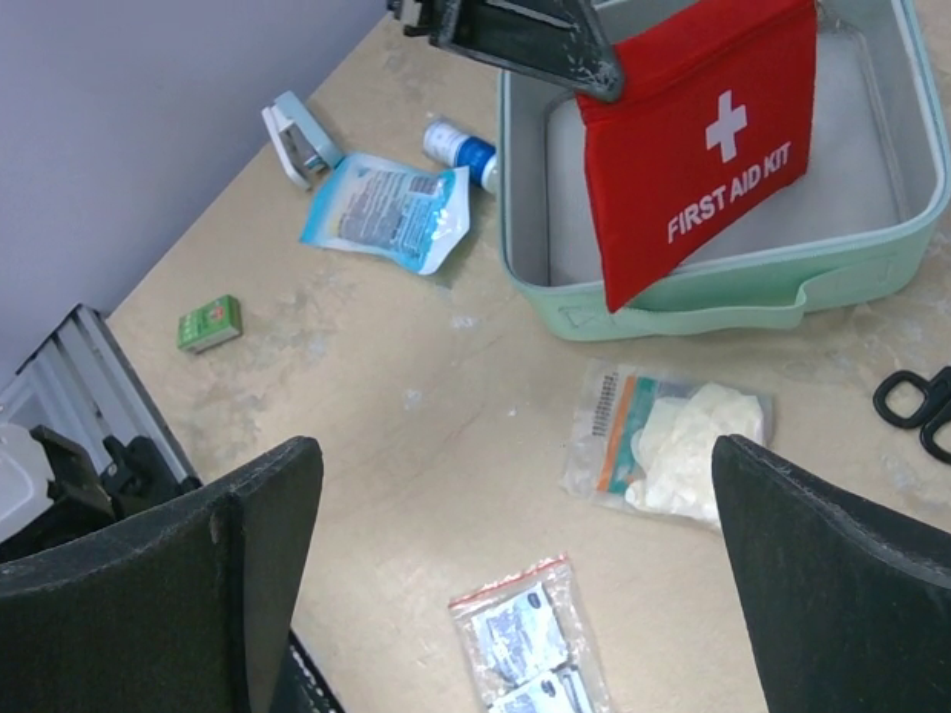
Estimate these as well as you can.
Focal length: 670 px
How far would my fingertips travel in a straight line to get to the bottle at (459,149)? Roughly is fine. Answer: 43 centimeters
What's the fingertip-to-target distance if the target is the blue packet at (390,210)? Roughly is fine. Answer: 45 centimeters
